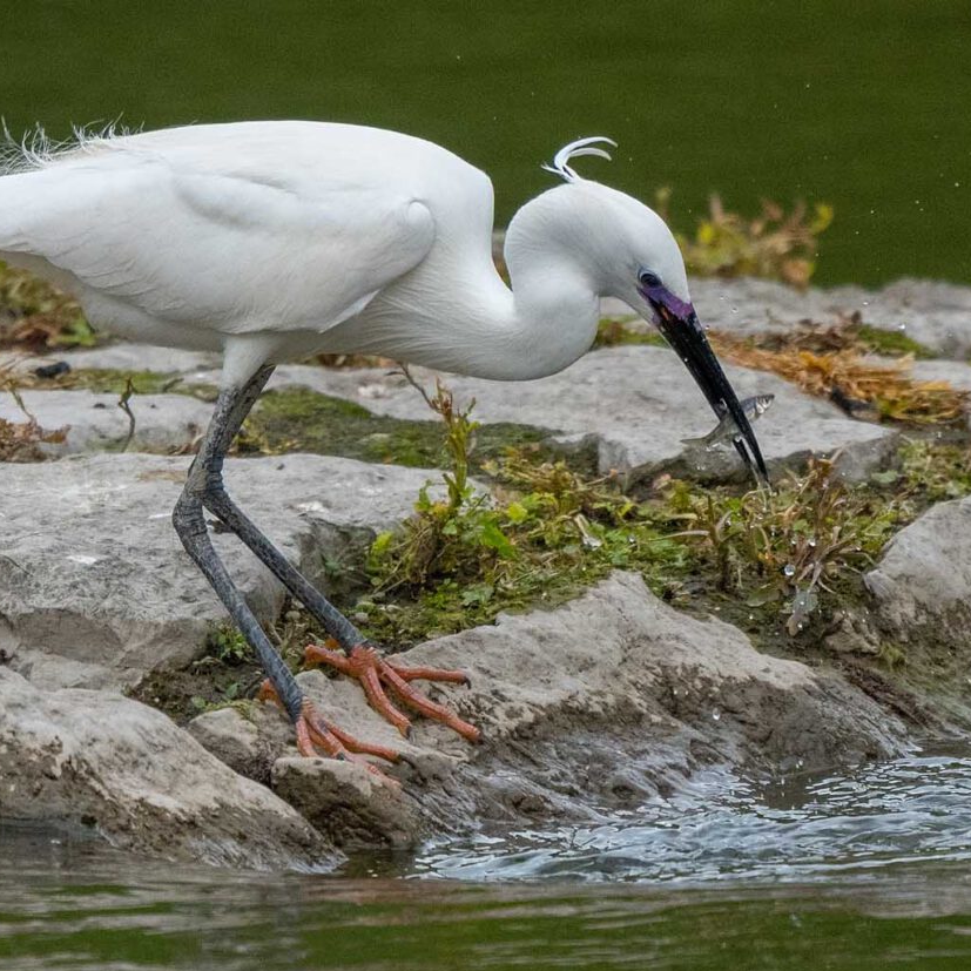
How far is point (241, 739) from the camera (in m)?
9.102
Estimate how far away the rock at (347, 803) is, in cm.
867.2
